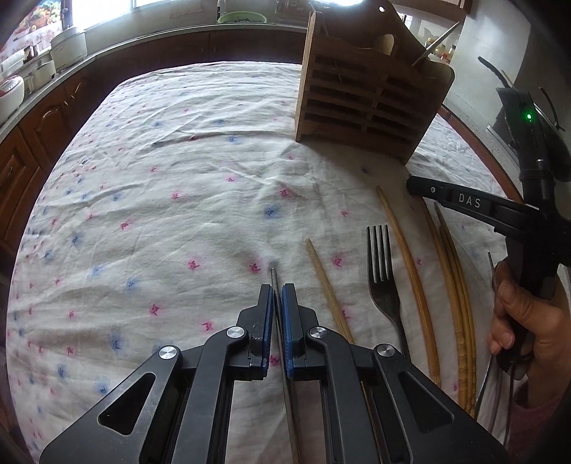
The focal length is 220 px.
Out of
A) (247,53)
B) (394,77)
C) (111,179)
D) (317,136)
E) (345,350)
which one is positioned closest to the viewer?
(345,350)

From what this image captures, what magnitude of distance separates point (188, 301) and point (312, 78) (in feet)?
0.654

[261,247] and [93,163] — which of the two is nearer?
[261,247]

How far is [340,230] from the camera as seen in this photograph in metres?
0.158

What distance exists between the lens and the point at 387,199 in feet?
0.601

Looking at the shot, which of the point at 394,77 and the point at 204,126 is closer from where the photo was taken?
the point at 394,77

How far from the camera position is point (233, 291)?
0.414 feet

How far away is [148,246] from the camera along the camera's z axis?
134 mm

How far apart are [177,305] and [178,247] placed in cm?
4.0

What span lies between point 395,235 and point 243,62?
44.2 cm

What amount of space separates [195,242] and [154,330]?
0.064 metres

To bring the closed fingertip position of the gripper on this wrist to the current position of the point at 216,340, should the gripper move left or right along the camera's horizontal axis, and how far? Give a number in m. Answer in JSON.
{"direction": "left", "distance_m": 0.021}

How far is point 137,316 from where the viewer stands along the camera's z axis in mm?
108

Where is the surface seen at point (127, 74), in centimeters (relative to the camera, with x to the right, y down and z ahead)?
(-85.4, -93.2, 80.4)

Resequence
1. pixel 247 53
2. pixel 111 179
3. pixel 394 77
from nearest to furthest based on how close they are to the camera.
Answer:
pixel 394 77 < pixel 111 179 < pixel 247 53

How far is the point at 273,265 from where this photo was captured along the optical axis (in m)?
0.138

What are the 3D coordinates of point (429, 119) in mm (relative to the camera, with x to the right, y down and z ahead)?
(164, -122, 167)

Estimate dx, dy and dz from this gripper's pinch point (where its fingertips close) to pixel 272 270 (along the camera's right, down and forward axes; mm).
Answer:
(-1, -12, 5)

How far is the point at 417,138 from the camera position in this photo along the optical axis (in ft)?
0.629

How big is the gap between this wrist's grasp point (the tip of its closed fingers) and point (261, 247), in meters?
0.030

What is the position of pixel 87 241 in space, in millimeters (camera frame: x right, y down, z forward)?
(-148, 5, 128)

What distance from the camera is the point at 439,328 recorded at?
122 mm

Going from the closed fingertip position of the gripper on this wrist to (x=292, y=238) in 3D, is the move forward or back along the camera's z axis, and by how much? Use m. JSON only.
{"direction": "forward", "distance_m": 0.019}

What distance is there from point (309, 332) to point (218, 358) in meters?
0.035

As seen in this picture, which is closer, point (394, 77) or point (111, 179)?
point (394, 77)

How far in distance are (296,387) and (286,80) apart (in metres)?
0.413

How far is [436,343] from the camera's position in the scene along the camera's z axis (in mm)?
116
